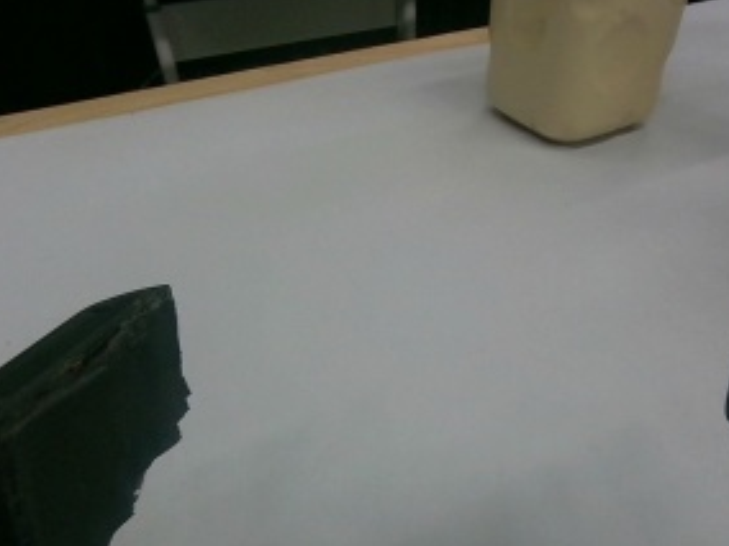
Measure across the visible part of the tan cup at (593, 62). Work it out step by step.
True size ~ 9.7 cm
Edges: (488, 62), (666, 62)
Apparent size = 666 - 488 = 178 px
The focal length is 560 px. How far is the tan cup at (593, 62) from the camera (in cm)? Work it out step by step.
Distance = focal length * true size / apparent size = 560 * 9.7 / 178 = 30.5 cm
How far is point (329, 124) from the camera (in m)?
0.345
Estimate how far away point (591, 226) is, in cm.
25.6
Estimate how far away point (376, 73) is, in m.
0.412
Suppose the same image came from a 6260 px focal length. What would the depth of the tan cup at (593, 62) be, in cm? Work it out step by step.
Distance = focal length * true size / apparent size = 6260 * 9.7 / 178 = 341.1 cm
